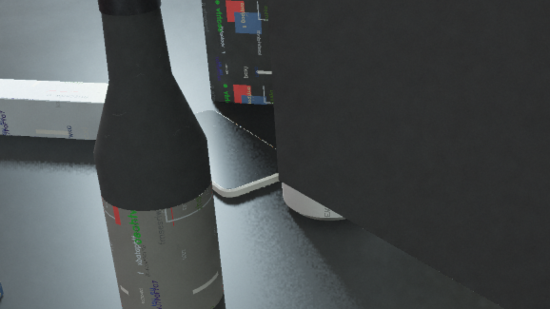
Find the distance between the spot at (51,47) and the camera. No need to be exact. Don't use digits.
Answer: forty inches
How distant is the box at (22,107) from the spot at (357,136)? No need to be exact. Don't use digits.
Answer: seventeen inches
How much farther from the viewer is the box at (22,107) than the bottle at (156,189)? No need to be exact. Don't use digits.
Answer: fourteen inches
